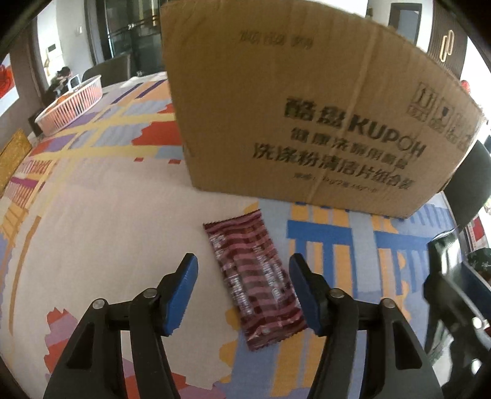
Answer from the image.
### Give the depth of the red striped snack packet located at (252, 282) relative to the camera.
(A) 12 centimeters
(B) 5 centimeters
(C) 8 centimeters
A

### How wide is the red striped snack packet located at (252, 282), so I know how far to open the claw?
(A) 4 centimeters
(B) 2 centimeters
A

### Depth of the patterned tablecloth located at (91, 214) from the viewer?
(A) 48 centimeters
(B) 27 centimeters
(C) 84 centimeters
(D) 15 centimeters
D

